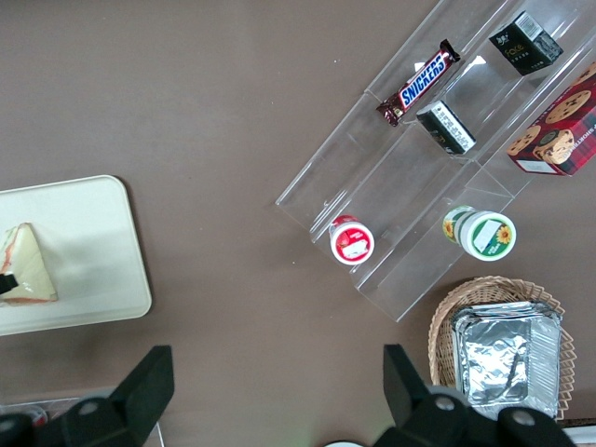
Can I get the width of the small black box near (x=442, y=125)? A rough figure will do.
39mm wide.
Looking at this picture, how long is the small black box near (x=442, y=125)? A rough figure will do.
It measures roughly 71mm.
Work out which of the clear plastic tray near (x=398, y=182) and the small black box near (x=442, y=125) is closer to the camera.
That's the small black box.
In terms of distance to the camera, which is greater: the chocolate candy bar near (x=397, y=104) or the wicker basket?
It would be the wicker basket.
